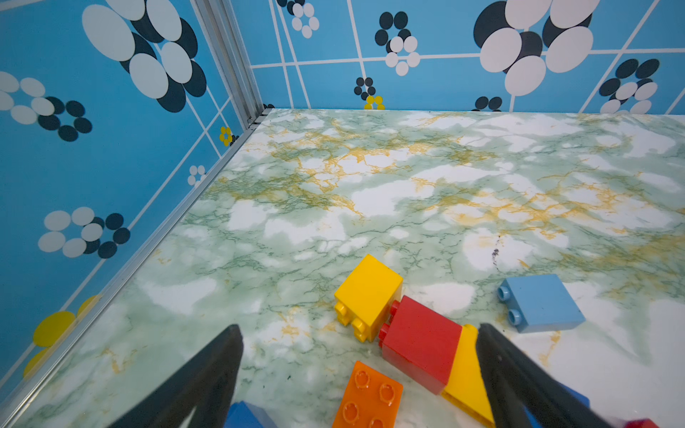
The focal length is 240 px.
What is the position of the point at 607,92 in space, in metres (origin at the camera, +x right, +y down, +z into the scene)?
(0.406, -0.163, 0.382)

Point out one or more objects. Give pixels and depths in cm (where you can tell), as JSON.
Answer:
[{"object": "yellow brick", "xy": [368, 293], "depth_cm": 16.2}, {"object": "red brick", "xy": [422, 341], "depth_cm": 14.1}, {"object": "aluminium rail", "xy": [153, 241]}, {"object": "orange plate", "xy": [370, 396], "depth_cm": 14.1}]

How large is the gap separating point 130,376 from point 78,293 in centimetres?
14.6

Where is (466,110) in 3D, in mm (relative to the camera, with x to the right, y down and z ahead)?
(203, -153, 431)

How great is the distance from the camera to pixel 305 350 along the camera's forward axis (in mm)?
170

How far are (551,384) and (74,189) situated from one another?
1.229 ft

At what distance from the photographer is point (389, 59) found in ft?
1.317

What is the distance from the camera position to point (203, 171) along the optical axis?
38.1 cm

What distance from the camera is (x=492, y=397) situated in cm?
8.4

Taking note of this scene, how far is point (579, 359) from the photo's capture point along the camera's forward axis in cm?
15.5

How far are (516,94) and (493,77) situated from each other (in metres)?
0.051

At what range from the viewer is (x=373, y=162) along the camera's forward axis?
0.318 metres

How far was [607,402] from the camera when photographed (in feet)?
0.460

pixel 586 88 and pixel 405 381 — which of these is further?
pixel 586 88

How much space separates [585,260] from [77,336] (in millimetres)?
412

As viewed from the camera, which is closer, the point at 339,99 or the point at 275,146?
the point at 275,146

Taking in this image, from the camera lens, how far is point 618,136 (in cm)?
31.9

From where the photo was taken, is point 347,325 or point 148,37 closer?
point 347,325
